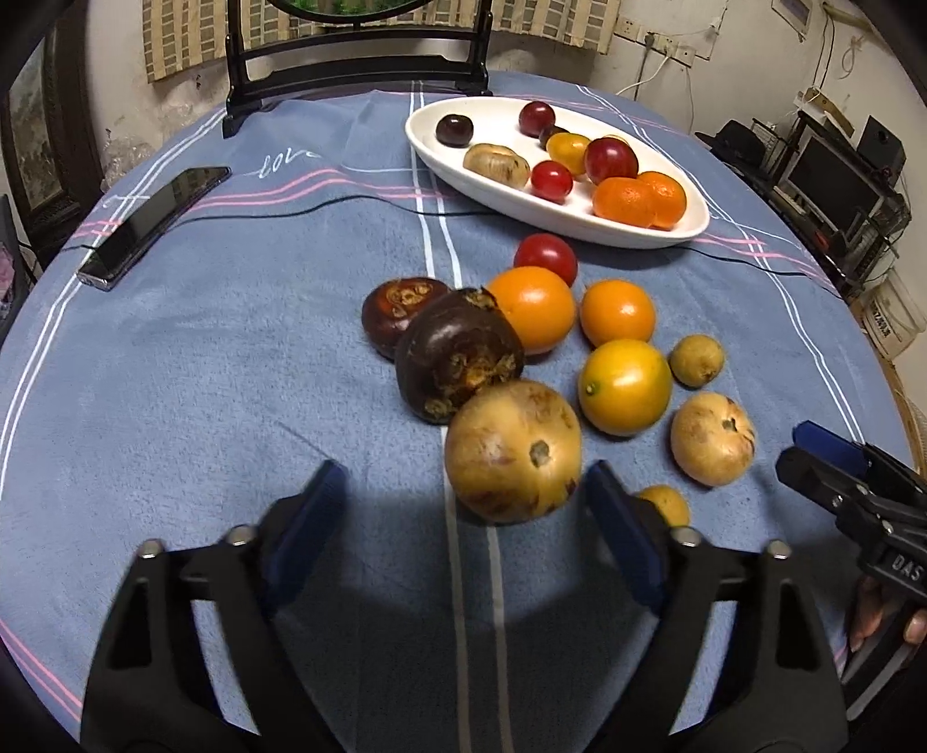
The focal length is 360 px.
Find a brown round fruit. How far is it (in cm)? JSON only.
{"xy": [513, 448], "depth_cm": 9.5}
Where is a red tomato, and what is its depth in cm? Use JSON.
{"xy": [542, 249], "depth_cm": 16.0}
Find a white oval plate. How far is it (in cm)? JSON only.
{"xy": [493, 116], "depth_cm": 29.5}
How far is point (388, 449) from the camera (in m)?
0.125
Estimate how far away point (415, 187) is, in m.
0.224
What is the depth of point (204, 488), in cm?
10.4
